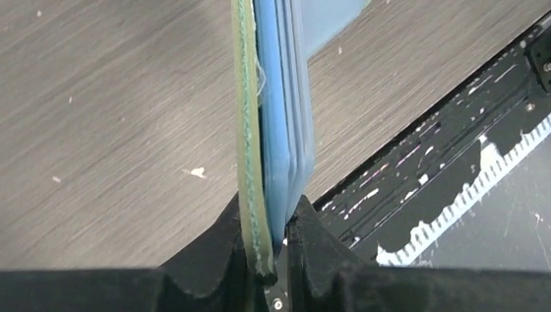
In camera coordinates, point column 494, row 198 has a depth of 531 mm.
In camera coordinates, point column 153, row 130 has a depth of 385 mm.
In camera coordinates, point column 159, row 31 has a depth of 376 mm.
In camera coordinates, point column 366, row 74 has a depth of 452 mm.
In camera coordinates, point column 397, row 70 has a depth of 465 mm.
In camera coordinates, point column 526, row 178 has a depth of 547 mm.
